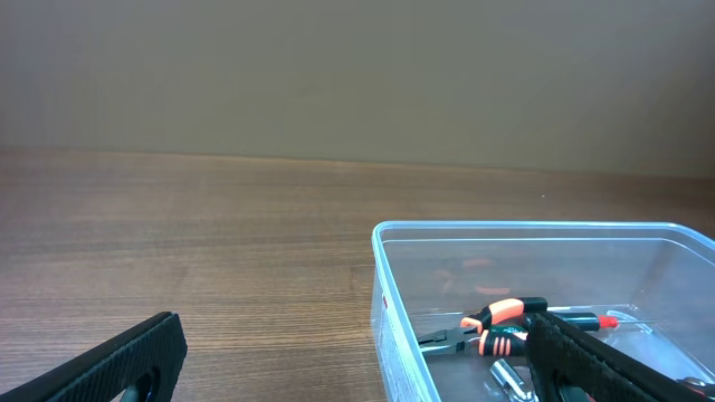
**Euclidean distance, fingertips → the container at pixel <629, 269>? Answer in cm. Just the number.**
37.9

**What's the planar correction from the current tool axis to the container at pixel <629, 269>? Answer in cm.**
27.0 right; 14.5 down

